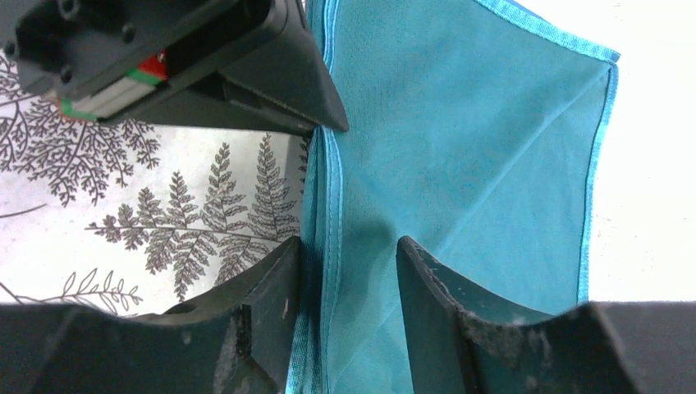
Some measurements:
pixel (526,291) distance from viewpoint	231 millimeters
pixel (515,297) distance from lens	225 millimeters
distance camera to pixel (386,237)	174 millimeters
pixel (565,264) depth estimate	252 millimeters
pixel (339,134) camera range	162 millimeters
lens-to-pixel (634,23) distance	307 millimeters
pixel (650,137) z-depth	324 millimeters
